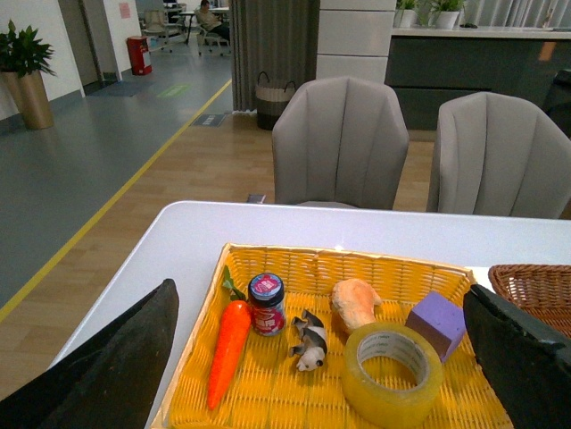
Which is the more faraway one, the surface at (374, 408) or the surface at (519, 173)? surface at (519, 173)
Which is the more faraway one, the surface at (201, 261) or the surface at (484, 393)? surface at (201, 261)
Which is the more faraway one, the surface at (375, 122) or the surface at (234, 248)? surface at (375, 122)
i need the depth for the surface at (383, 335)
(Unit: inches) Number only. 17.2
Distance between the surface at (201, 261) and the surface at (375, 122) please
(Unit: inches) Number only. 25.5
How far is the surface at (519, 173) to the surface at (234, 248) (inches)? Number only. 34.1
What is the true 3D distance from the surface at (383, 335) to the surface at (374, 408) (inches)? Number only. 3.5
